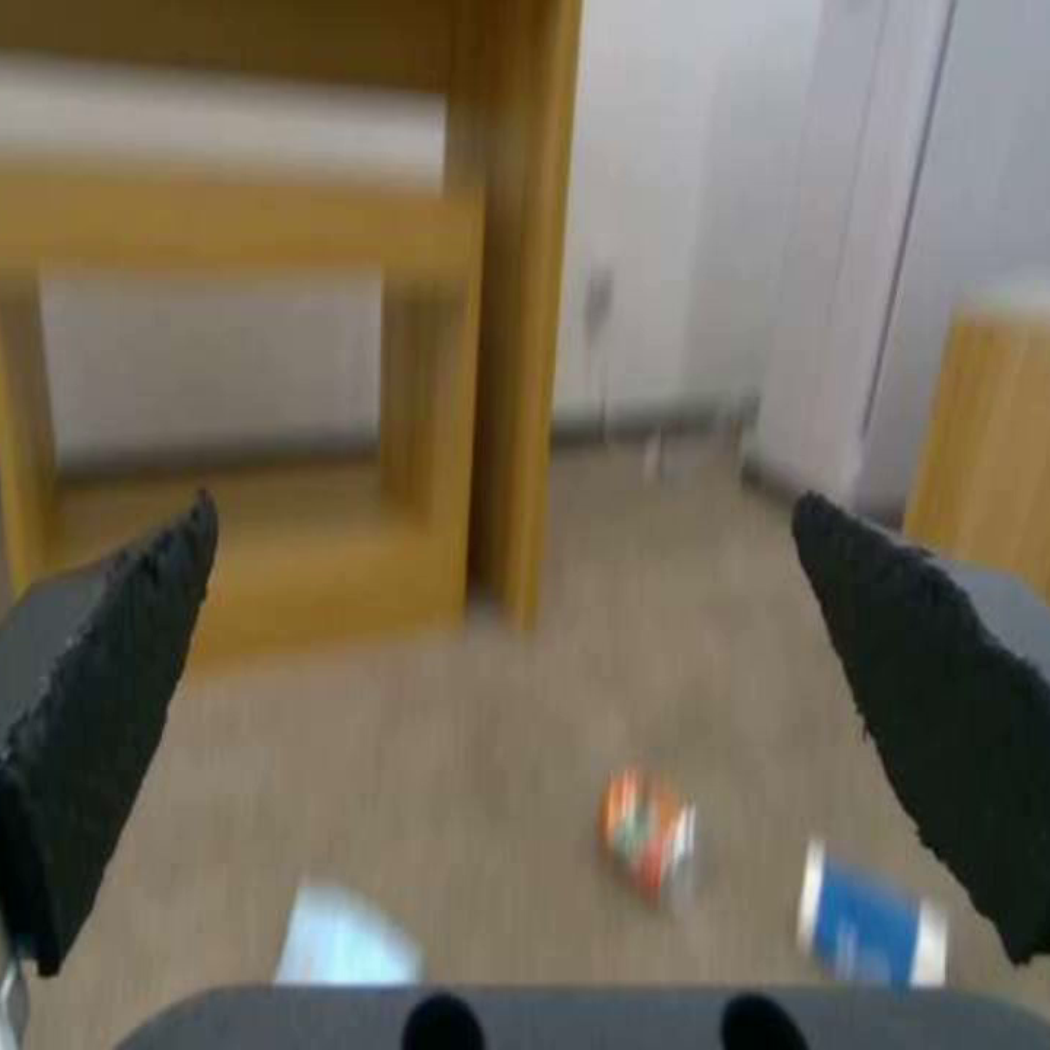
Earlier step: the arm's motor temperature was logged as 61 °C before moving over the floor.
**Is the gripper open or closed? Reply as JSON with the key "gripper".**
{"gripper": "open"}

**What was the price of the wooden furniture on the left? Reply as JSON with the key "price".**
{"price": "can't tell from the photo"}

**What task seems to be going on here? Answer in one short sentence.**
The gripper seems to be picking up items scattered on the floor.

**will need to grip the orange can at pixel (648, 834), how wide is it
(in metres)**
0.092

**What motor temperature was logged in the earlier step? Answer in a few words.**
61 °C

